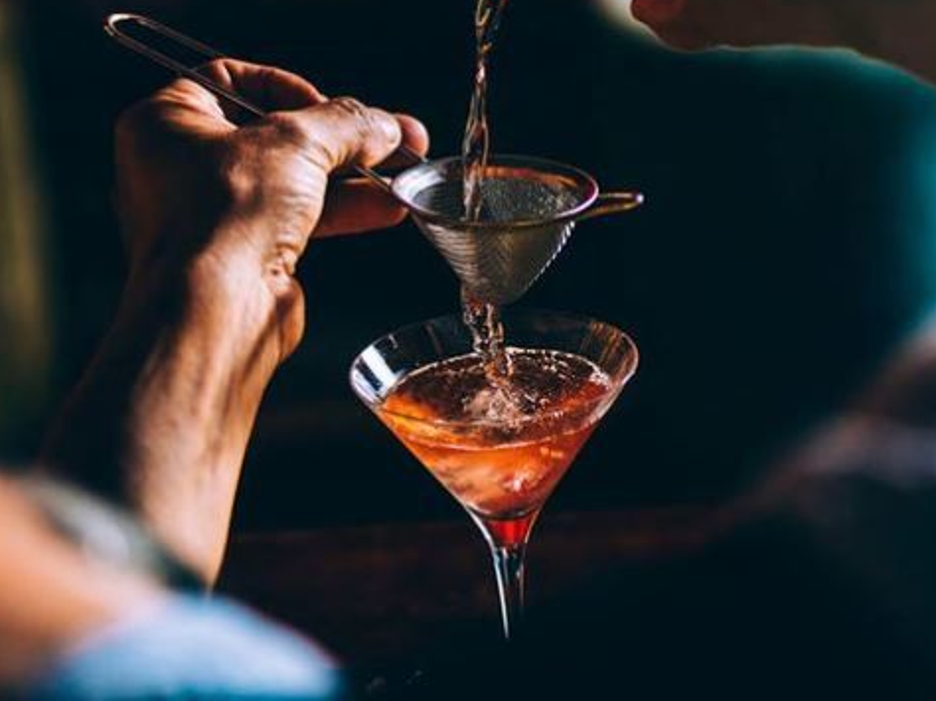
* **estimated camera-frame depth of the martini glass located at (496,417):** 751 millimeters.
